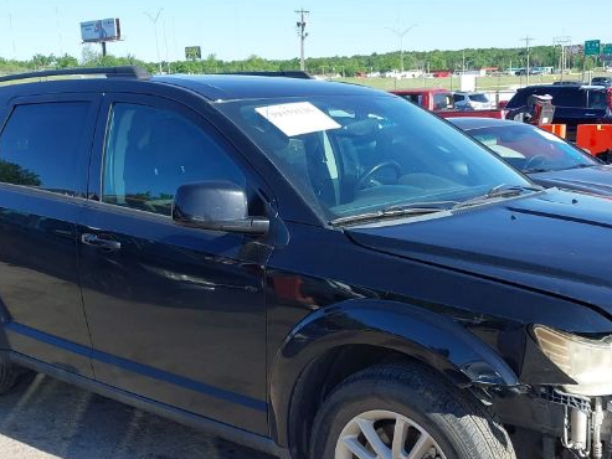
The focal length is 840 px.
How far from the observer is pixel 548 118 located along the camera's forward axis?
560 inches

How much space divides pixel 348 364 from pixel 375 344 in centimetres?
28

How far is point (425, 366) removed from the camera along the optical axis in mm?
2903

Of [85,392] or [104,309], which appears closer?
[104,309]

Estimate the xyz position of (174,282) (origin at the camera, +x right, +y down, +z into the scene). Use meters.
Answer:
(-0.55, 0.22, 3.56)

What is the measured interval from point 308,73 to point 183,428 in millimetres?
2172

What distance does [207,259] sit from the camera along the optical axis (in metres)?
3.44

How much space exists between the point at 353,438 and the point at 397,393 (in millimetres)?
333

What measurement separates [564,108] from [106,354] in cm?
1471

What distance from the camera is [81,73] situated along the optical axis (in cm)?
466

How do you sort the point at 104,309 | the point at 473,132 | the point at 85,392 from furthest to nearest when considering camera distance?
1. the point at 473,132
2. the point at 85,392
3. the point at 104,309

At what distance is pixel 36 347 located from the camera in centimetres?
445

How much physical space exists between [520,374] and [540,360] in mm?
82

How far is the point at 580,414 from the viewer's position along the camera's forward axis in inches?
102

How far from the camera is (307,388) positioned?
317 cm

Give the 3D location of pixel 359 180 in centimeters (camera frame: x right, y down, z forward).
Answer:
(23, -21, 360)

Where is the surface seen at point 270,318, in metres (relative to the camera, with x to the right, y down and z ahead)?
(-0.14, 0.34, 3.25)

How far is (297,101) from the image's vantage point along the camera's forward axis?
3.92m

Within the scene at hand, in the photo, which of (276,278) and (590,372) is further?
(276,278)

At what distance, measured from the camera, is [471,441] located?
2.72 m

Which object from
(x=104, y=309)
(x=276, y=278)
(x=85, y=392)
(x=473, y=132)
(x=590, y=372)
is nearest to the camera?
(x=590, y=372)

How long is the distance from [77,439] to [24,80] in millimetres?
2075
